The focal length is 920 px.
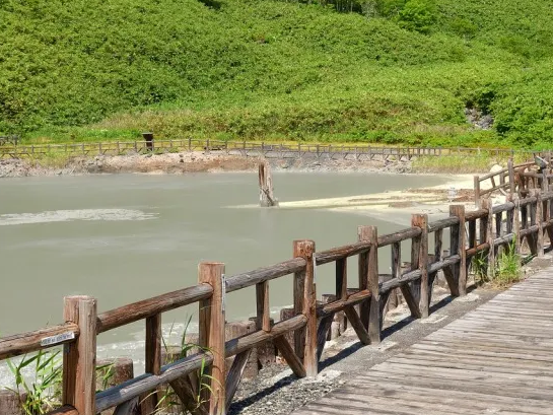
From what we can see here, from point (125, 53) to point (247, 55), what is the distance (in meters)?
8.83

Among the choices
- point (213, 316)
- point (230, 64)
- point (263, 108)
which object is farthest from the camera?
point (230, 64)

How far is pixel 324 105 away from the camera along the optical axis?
5141 centimetres

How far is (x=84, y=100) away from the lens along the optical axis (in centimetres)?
5624

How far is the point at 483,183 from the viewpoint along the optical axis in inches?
1224

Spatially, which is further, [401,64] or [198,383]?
[401,64]

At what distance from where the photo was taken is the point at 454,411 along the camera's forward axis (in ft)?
19.7

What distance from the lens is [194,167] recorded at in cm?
4041

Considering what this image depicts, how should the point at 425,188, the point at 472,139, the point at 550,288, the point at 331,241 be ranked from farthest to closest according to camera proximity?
the point at 472,139, the point at 425,188, the point at 331,241, the point at 550,288

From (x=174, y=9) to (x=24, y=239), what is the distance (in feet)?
184

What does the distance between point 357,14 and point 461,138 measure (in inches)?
1422

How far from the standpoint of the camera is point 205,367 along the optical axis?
6106 mm

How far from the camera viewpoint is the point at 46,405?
5.75 meters

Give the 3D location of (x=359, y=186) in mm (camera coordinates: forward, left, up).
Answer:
(31905, -2884, 756)

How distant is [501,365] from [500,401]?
0.97m

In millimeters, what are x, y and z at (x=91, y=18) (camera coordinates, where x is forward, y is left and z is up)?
(67393, 13733, 14032)

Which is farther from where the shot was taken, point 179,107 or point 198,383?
point 179,107

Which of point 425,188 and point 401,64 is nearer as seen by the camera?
point 425,188

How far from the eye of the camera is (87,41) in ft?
209

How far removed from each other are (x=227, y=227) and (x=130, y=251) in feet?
12.5

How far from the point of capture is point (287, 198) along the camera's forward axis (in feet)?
92.2

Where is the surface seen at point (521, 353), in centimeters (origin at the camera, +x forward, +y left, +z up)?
(750, -196, -117)

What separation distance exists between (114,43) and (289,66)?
12.5m
